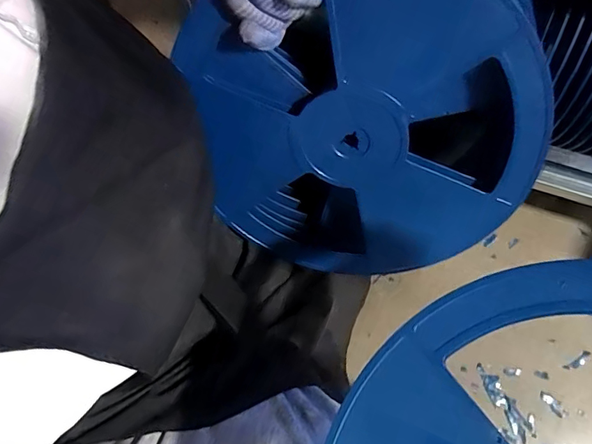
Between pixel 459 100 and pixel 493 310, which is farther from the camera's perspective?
pixel 459 100

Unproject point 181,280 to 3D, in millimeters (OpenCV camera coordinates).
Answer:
(-82, 42, 354)

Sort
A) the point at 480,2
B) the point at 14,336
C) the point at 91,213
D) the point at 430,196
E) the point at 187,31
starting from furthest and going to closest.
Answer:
the point at 430,196
the point at 187,31
the point at 480,2
the point at 91,213
the point at 14,336

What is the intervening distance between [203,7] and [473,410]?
0.342 metres

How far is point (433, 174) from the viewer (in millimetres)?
406

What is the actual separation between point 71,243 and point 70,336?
0.049m

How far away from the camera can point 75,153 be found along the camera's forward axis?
25.3 cm

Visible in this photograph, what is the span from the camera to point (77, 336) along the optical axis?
0.877ft

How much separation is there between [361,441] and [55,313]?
0.188 m

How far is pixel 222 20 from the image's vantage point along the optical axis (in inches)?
14.44

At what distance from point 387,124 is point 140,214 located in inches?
8.09

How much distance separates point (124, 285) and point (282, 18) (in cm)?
21.9

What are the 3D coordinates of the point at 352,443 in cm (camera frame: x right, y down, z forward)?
(3.5, 13.4, 29.5)

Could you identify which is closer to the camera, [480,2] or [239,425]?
[480,2]

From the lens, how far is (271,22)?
34.7cm

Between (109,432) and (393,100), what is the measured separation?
1.212 feet

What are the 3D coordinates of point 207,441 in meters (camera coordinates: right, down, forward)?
(-0.076, 0.192, 0.437)

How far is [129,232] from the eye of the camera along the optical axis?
29.7 centimetres

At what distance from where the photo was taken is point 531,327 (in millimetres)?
851

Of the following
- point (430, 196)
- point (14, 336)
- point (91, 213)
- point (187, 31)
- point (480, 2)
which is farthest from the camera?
point (430, 196)

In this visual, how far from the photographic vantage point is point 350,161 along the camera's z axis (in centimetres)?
41.3

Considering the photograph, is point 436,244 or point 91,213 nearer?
point 91,213

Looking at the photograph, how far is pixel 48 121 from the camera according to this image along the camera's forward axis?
0.801ft
